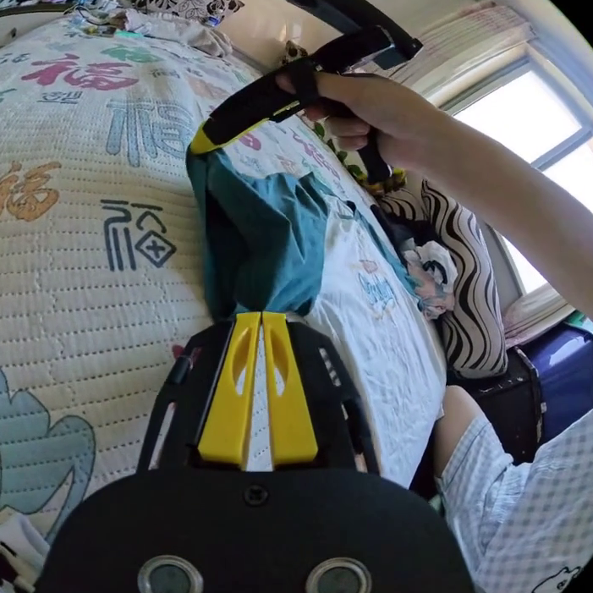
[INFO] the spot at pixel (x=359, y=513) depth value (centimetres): 4.0
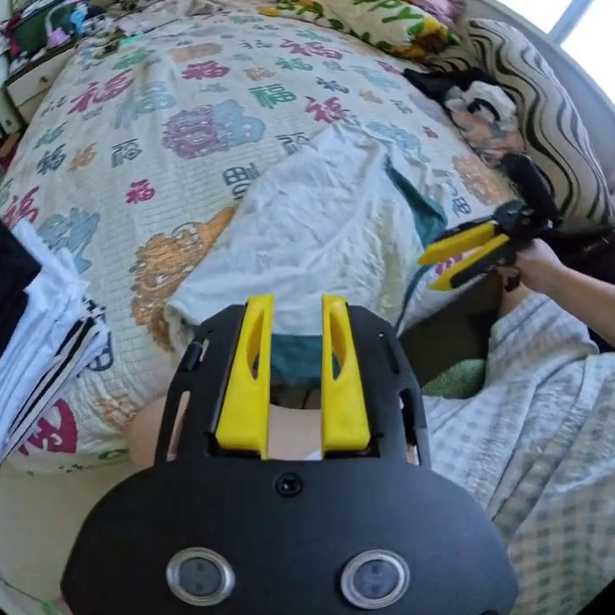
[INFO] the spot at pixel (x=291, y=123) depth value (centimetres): 38.9
